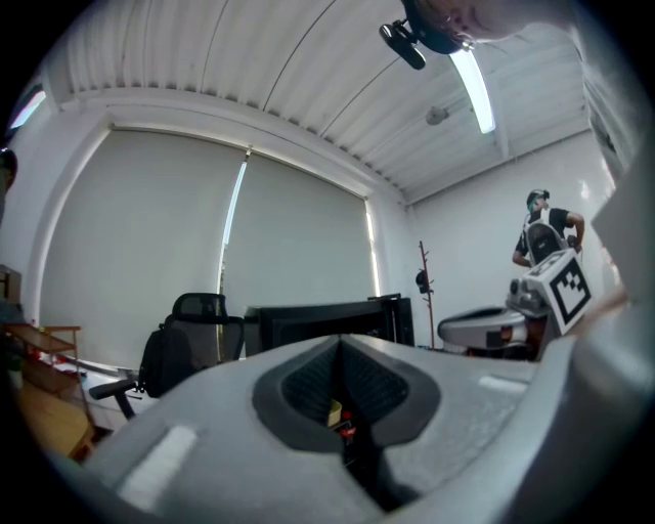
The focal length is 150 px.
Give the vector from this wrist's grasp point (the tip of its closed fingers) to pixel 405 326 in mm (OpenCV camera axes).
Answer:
(200, 140, 293)

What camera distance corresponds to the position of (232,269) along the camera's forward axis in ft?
3.48

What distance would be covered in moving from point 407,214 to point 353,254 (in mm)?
1664

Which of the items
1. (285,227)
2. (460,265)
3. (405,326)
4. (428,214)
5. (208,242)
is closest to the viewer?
(405,326)

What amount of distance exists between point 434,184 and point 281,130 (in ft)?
8.14

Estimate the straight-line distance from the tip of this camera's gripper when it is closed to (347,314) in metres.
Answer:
0.25

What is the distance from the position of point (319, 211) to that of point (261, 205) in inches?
25.32

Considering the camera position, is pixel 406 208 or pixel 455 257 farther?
pixel 406 208

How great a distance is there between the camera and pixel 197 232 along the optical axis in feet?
3.10

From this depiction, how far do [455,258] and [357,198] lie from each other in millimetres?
1847

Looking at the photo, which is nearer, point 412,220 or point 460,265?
point 460,265

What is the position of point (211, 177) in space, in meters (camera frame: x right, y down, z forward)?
(-1.077, -0.729, 1.047)

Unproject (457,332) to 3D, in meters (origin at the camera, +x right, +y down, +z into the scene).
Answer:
(0.144, 0.084, 0.141)

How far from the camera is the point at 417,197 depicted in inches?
97.86

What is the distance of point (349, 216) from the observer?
197.8 cm

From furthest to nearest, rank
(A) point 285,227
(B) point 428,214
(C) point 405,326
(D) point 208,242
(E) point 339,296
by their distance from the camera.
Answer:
(B) point 428,214
(E) point 339,296
(A) point 285,227
(D) point 208,242
(C) point 405,326

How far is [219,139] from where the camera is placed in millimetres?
1071

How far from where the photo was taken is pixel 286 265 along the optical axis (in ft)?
4.38

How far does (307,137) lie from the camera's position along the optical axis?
1425mm

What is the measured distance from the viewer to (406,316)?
1.346ft

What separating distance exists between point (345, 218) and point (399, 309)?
1.65m

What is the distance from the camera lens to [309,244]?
1525 millimetres

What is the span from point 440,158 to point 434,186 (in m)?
0.56

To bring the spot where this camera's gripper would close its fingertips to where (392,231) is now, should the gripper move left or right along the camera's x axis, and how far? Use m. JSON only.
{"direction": "right", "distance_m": 0.865}

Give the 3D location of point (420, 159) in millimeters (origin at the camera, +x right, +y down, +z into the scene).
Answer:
(1261, -1487, 1847)

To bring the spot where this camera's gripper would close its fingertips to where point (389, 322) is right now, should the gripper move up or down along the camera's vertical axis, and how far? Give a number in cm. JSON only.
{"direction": "down", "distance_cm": 13.6}

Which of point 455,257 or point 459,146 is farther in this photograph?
point 455,257
